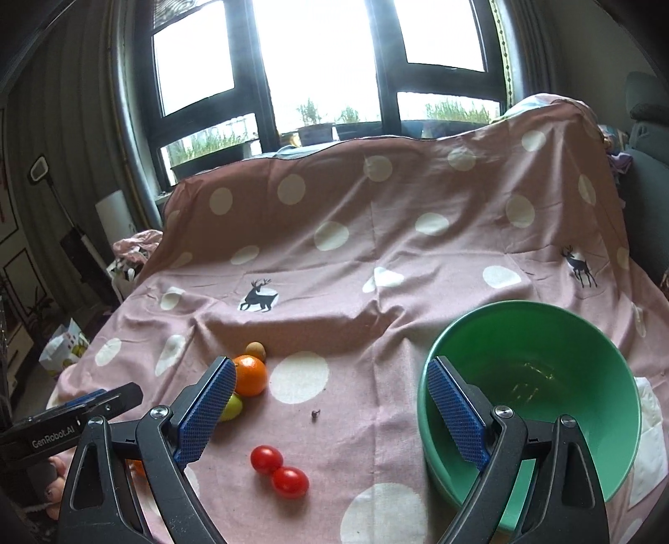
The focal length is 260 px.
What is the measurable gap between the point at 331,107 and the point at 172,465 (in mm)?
1356

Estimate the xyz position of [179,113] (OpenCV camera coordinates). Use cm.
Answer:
(-76.8, -86.4, 89.6)

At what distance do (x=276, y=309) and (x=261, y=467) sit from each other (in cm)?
23.2

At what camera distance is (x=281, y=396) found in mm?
252

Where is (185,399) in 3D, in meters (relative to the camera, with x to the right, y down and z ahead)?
(-0.054, 0.041, 0.077)

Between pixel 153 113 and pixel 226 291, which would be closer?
pixel 226 291

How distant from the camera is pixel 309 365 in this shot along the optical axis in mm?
282

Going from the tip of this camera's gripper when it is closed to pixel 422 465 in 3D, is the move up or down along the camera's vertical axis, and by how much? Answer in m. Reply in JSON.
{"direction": "down", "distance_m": 0.088}

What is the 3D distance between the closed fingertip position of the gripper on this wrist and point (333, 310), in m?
0.175

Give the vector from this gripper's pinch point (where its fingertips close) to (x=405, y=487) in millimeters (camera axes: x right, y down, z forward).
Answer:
(49, 102, 4)

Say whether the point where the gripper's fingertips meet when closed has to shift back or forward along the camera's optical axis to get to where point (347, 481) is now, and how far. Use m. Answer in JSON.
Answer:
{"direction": "forward", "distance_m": 0.032}

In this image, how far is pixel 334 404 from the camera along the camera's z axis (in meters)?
0.234

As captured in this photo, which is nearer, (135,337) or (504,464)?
(504,464)

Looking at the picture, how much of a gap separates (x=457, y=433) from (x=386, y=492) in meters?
0.111

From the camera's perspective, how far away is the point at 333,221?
0.500m

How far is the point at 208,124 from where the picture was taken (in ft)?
3.158

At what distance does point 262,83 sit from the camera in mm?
858

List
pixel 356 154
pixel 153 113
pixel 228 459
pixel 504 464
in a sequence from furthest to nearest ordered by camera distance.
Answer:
pixel 153 113
pixel 356 154
pixel 228 459
pixel 504 464

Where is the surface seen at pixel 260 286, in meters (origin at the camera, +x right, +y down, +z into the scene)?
(-0.125, -0.002, 0.428)

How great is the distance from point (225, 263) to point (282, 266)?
0.158m

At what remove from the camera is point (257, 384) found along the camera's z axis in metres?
0.243

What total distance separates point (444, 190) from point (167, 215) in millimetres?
688

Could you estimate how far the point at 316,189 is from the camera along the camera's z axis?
0.537m

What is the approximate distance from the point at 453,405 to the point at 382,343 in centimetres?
16.9

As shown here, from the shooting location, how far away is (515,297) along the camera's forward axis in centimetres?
29.3

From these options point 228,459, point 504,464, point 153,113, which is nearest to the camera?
point 504,464

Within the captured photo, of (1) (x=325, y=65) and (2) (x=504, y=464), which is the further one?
(1) (x=325, y=65)
